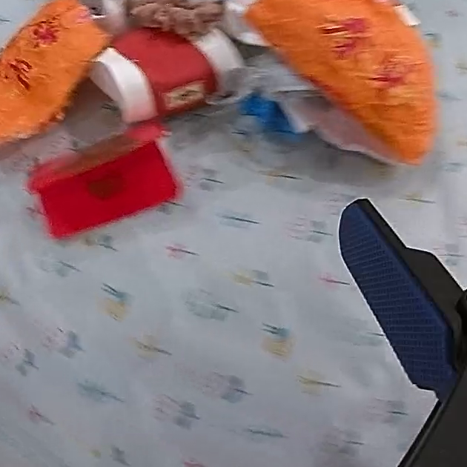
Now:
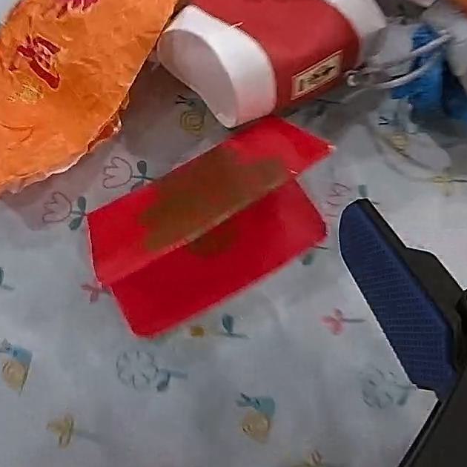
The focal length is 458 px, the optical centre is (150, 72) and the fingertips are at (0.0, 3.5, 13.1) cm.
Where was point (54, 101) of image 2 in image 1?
[26, 97]
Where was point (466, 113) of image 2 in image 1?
[287, 127]
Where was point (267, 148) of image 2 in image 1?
[144, 138]
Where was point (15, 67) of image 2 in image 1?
[7, 76]
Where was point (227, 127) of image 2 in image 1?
[127, 123]
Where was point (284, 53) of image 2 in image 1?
[160, 80]
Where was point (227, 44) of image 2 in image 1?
[122, 72]
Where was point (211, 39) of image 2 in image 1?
[114, 68]
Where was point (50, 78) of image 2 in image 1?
[25, 84]
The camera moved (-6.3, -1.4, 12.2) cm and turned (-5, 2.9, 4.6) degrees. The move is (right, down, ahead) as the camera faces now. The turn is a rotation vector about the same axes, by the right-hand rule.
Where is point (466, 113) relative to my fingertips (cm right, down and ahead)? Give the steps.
In image 1: (287, 127)
Lens distortion: too large to triangulate
Depth by eye ≈ 16.5 cm
Right of the camera ≈ 13.9 cm
Down from the camera ≈ 1.8 cm
From the fingertips = (right, down, depth) − fingertips = (13.9, 1.8, 16.5) − (0.0, 3.5, 13.1) = (13.9, -1.7, 3.4) cm
Would closing now pinch that exact spot? no
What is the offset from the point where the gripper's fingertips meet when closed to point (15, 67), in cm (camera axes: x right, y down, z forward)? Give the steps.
In image 1: (7, 76)
Lens distortion: too large to triangulate
Depth by eye ≈ 21.0 cm
Right of the camera ≈ -6.4 cm
Down from the camera ≈ -0.2 cm
From the fingertips = (right, down, depth) − fingertips = (-6.4, -0.2, 21.0) − (0.0, 3.5, 13.1) = (-6.4, -3.7, 7.9) cm
Would closing now pinch that exact spot? no
